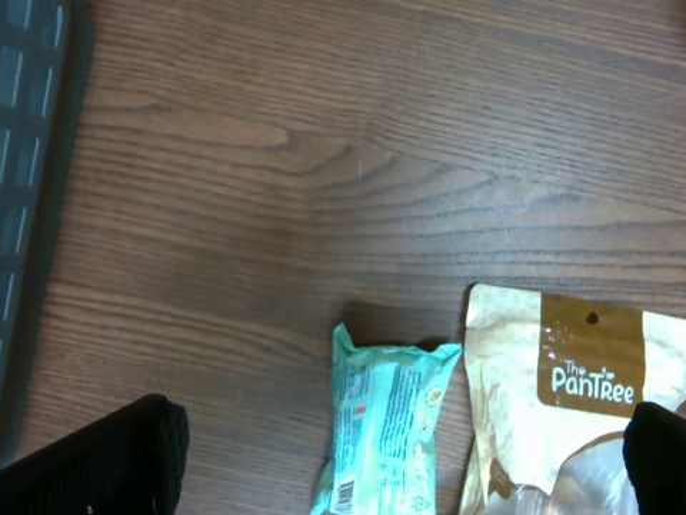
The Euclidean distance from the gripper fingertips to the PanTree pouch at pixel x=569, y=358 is 8.1 in.
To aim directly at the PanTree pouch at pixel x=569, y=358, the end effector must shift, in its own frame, down.
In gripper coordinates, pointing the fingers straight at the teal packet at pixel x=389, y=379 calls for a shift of 0.3 in left and 4.2 in down.
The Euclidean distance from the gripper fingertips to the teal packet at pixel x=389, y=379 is 6.9 in.
